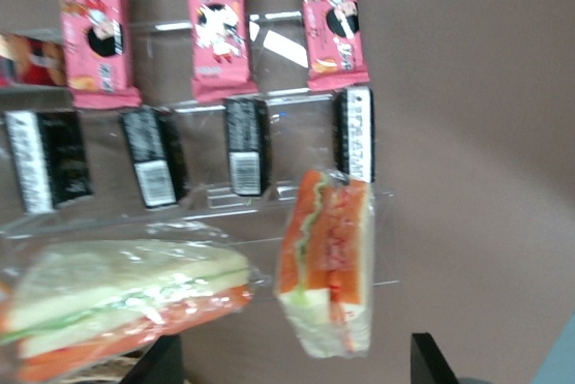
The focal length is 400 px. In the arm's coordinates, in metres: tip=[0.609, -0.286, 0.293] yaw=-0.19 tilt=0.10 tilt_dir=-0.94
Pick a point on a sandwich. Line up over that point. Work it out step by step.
Sandwich: pixel (326, 257)
Going straight down, the gripper lands at: (299, 287)
Offset right in the image ≈ 0.016 m
Offset up in the image ≈ 0.009 m
Image right, in the arm's axes = (cos(yaw), sin(yaw)) = (cos(-0.19), sin(-0.19)) = (0.982, -0.189)
Image up, in the arm's axes = (-sin(yaw), cos(yaw)) = (0.189, 0.982)
Move = offset right * image right + offset up * image up = 0.016 * (0.982, -0.189) + 0.009 * (0.189, 0.982) = (0.017, 0.006) m
New position = tip + move = (0.609, -0.286) + (0.017, 0.006) = (0.626, -0.280) m
Length of the move = sqrt(0.017^2 + 0.006^2) = 0.018 m
Lined up before moving (within 0.02 m)? 0.018 < 0.02, so yes
